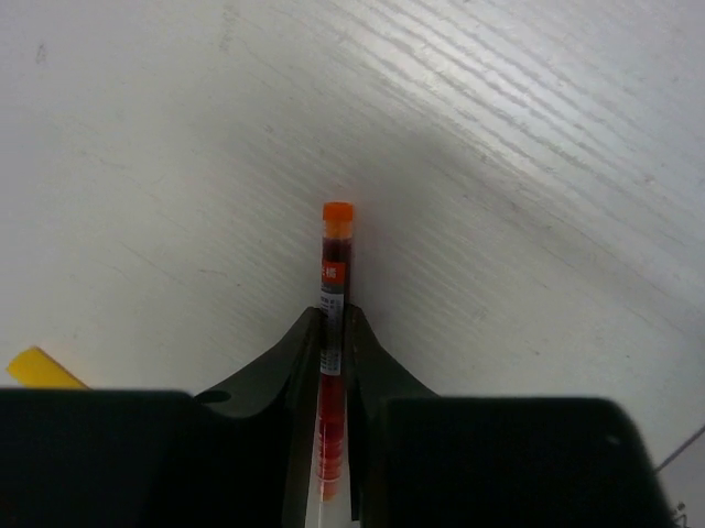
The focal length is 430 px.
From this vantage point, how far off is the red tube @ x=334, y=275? 0.140 m.
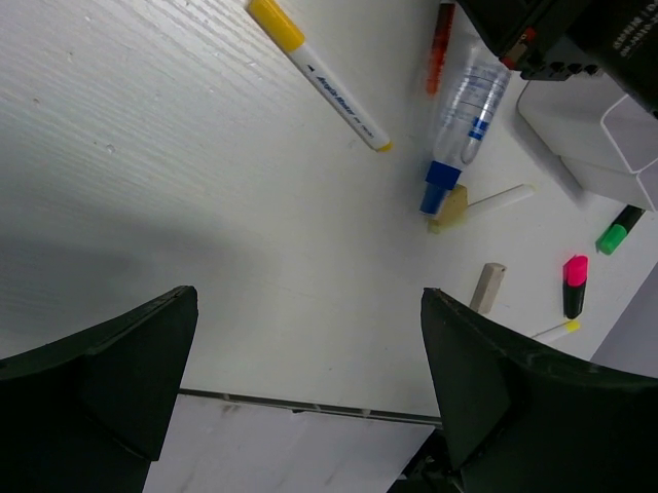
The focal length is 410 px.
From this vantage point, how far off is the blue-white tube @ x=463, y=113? 0.279 m.
